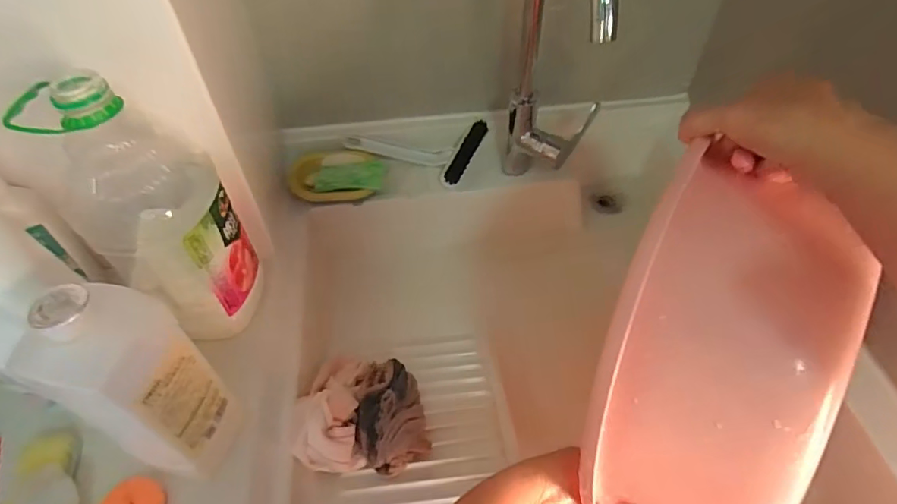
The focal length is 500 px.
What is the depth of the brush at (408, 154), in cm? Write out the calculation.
Edges: (345, 146), (488, 126)
Physical size across the line of sight ~ 22.2 cm
Size in the image = sqrt((488 - 345)**2 + (146 - 126)**2) = 144 px
Depth = focal length * physical size / size in the image = 500 * 22.2 / 144 = 77.1 cm
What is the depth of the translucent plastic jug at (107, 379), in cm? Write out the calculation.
Edges: (30, 306), (235, 433)
Physical size across the line of sight ~ 19.4 cm
Size in the image = sqrt((235 - 30)**2 + (433 - 306)**2) = 241 px
Depth = focal length * physical size / size in the image = 500 * 19.4 / 241 = 40.2 cm
